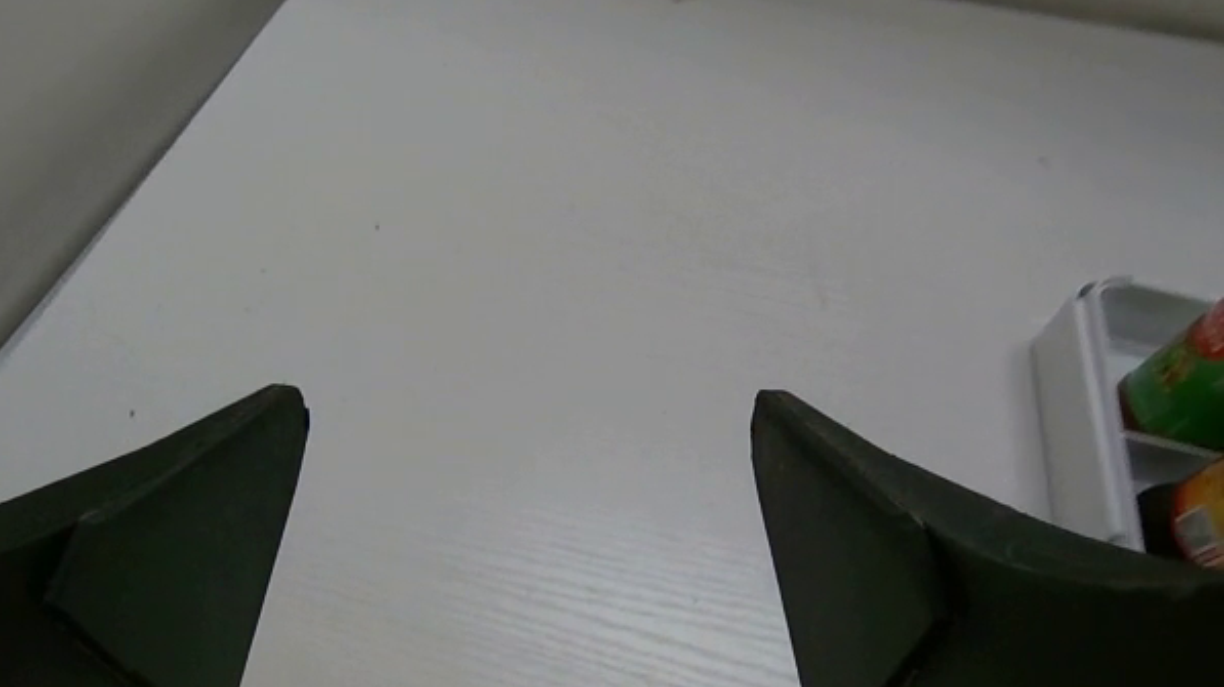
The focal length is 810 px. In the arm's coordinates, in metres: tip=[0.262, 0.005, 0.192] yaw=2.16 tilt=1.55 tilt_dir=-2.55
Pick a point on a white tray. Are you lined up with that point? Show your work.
White tray: at (1116, 322)
Going straight down, the gripper lands at: (506, 675)
Offset right in the image ≈ 0.283 m
Offset up in the image ≈ 0.155 m
Image right, in the arm's axes = (cos(yaw), sin(yaw)) = (cos(2.16), sin(2.16)) = (-0.556, 0.831)
Image up, in the arm's axes = (-sin(yaw), cos(yaw)) = (-0.831, -0.556)
Move = offset right × image right + offset up × image up = 0.283 × (-0.556, 0.831) + 0.155 × (-0.831, -0.556) = (-0.286, 0.149) m
Target = tip + move = (0.262, 0.005) + (-0.286, 0.149) = (-0.024, 0.154) m
Distance to move = √((-0.286)² + 0.149²) = 0.322 m
Lined up (within 0.02 m)? 0.322 ≥ 0.02, so no
